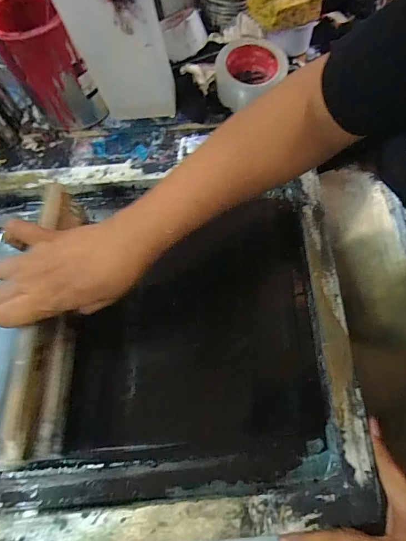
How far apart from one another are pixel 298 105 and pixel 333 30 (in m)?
0.40

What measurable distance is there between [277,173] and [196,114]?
10.04 inches

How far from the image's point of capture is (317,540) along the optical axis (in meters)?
0.30

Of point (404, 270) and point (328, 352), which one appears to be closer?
point (328, 352)

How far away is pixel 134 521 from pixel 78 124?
489 millimetres

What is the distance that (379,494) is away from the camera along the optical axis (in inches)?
11.88

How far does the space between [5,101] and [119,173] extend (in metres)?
0.21

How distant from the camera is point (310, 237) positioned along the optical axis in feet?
1.31

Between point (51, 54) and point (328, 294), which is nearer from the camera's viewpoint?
point (328, 294)

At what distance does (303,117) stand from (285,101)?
0.03 metres

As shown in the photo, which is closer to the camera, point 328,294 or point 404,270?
point 328,294

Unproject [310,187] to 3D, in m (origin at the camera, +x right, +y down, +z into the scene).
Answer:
(0.144, -0.111, 0.424)

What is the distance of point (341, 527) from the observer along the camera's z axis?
0.30 metres

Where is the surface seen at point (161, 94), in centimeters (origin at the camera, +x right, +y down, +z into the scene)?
(-4.9, -25.5, 49.0)

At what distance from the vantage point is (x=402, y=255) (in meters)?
0.41

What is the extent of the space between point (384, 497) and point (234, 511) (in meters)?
0.13

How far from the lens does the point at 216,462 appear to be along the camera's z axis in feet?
1.19

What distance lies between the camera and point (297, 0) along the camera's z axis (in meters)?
0.47

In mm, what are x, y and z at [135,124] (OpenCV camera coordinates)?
(-91, -228, 532)

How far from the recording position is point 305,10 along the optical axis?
478 millimetres

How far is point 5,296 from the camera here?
1.133ft
